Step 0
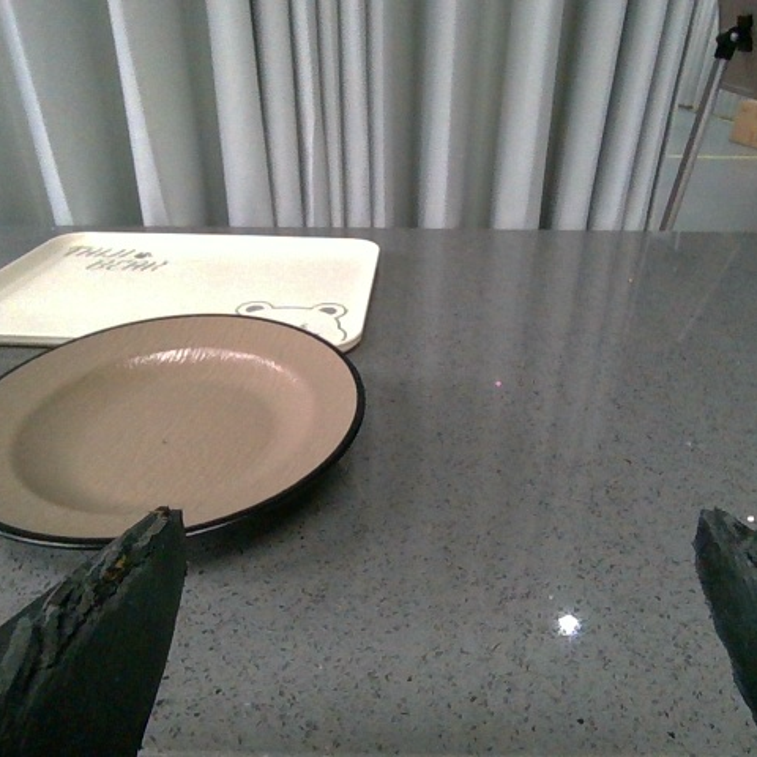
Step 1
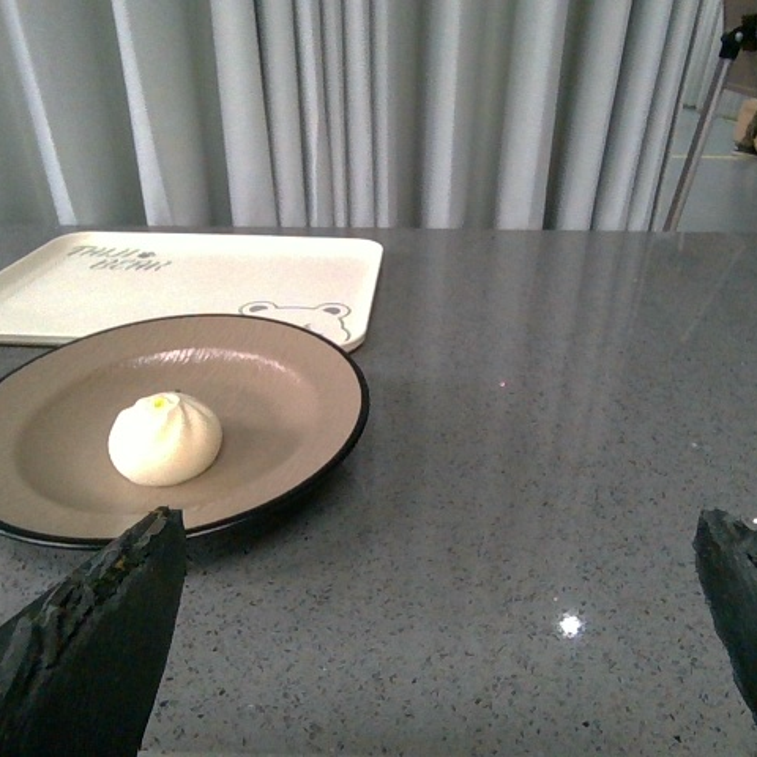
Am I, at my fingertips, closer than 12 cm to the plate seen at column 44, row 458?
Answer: nope
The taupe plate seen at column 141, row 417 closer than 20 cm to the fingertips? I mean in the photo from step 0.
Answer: nope
